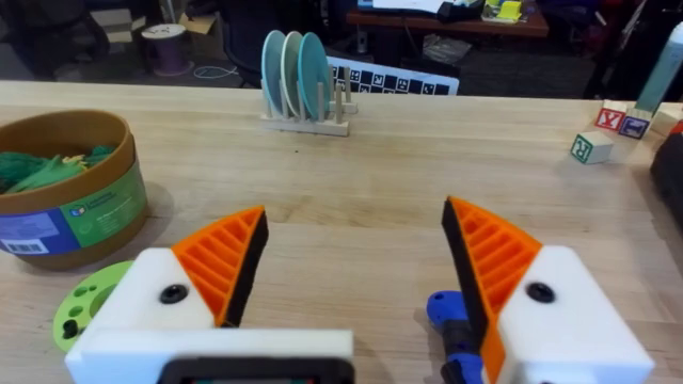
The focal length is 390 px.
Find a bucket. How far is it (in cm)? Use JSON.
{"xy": [64, 203], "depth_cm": 31.0}
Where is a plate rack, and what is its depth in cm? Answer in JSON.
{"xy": [307, 126], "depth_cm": 54.0}
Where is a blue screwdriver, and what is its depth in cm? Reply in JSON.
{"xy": [454, 319], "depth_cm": 28.5}
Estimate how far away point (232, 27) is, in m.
1.734
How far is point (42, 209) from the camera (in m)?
0.303
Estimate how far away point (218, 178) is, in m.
0.468
